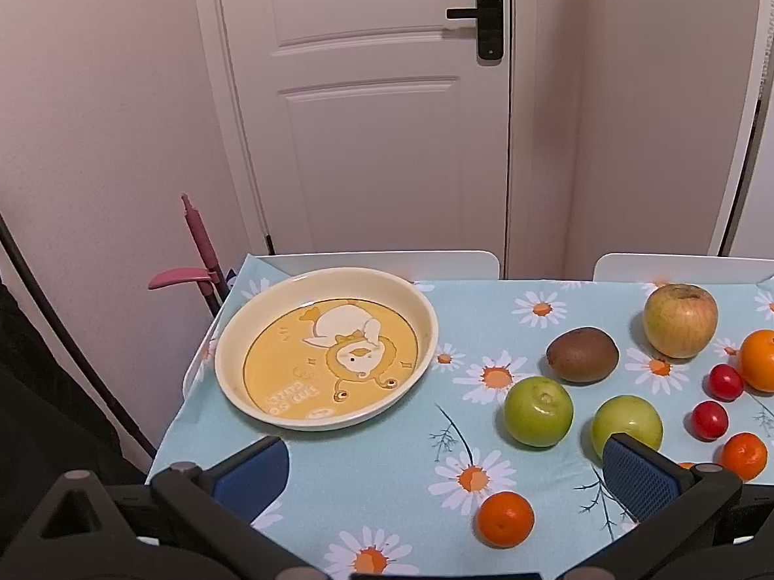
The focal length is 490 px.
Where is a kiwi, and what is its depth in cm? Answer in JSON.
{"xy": [582, 356], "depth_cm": 38.8}
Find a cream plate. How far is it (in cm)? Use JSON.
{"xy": [324, 347], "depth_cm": 43.8}
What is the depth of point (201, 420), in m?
0.37
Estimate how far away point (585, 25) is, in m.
1.01
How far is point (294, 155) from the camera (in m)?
1.29
